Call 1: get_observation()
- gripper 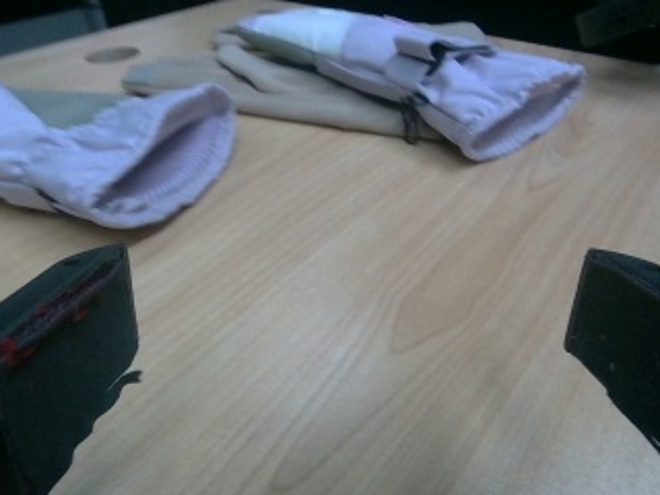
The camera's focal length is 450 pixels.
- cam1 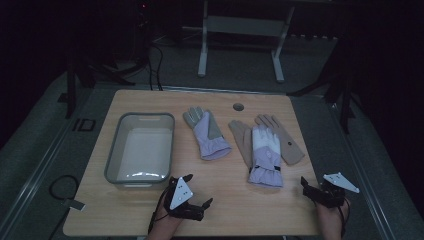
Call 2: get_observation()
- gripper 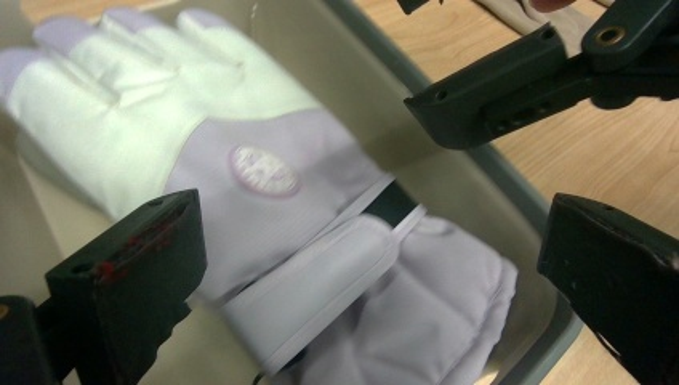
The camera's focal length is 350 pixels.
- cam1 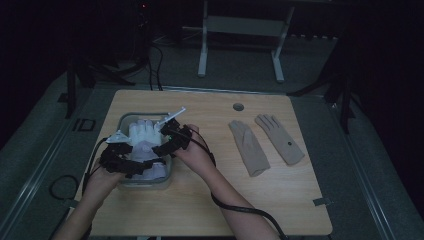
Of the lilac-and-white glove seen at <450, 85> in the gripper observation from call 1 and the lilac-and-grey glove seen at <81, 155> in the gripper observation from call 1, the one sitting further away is the lilac-and-white glove.
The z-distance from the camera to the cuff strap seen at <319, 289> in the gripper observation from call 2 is 12.2 centimeters.
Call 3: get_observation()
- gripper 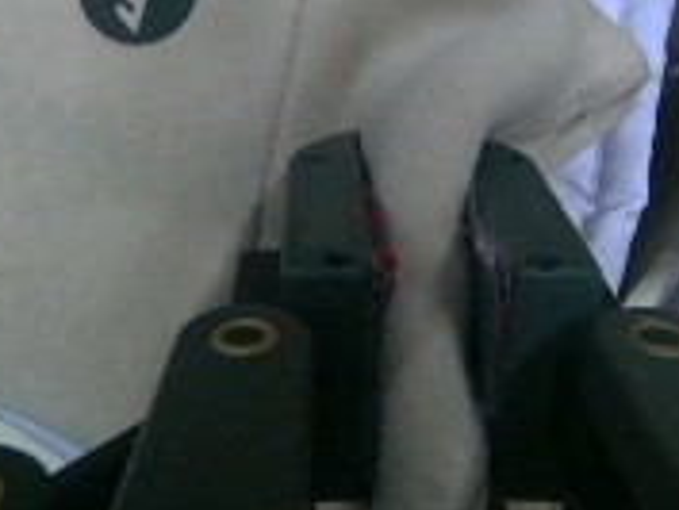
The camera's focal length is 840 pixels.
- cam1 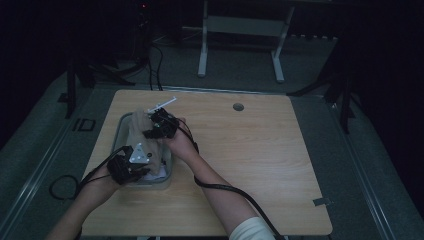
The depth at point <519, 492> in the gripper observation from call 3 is 8.4 centimeters.
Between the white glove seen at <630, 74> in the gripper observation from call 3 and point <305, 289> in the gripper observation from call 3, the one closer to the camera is point <305, 289> in the gripper observation from call 3.
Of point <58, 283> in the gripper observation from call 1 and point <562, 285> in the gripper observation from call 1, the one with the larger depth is point <562, 285> in the gripper observation from call 1.
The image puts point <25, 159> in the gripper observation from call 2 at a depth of 19.8 centimeters.
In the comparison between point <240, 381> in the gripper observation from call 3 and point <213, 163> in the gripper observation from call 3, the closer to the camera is point <240, 381> in the gripper observation from call 3.
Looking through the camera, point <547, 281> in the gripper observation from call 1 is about 18.1 centimeters away.
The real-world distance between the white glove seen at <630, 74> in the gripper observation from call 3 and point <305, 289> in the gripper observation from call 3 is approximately 5.6 centimeters.
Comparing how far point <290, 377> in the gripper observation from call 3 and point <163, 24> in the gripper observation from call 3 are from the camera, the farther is point <163, 24> in the gripper observation from call 3.
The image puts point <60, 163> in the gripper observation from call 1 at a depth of 19.1 centimeters.
